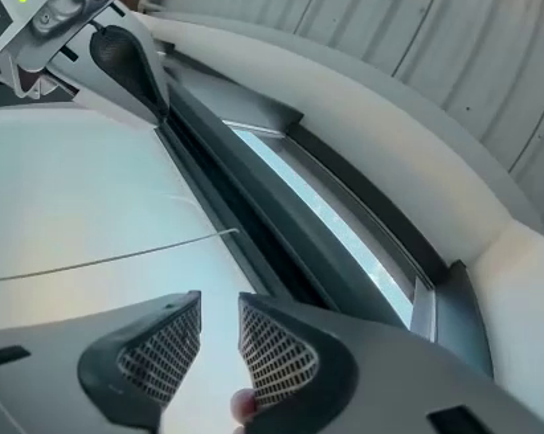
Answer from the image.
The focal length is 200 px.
**Which is more close to camera, the spot at (324,320) or the bar @ (281,212)?**
It's the spot at (324,320).

**Now determine: the spot at (256,66) or the spot at (113,290), which is farther from the camera?**
My answer is the spot at (256,66).

**Tell me the distance from the viewpoint to the spot at (389,122). A rough figure will do.**
Maybe 713 millimeters.

**How far is the bar @ (281,212) to the spot at (106,221)? A rough figure will do.**
Around 187 millimeters, point to point.

**Is the spot at (94,187) less than 400 millimeters from the camera?**
yes

**From the spot at (139,159), how far is the spot at (94,187)? A rough figure will do.**
Somewhere around 97 millimeters.

**Looking at this photo, what's the depth of the spot at (106,221)? A rough figure will do.**
The depth is 170 millimeters.

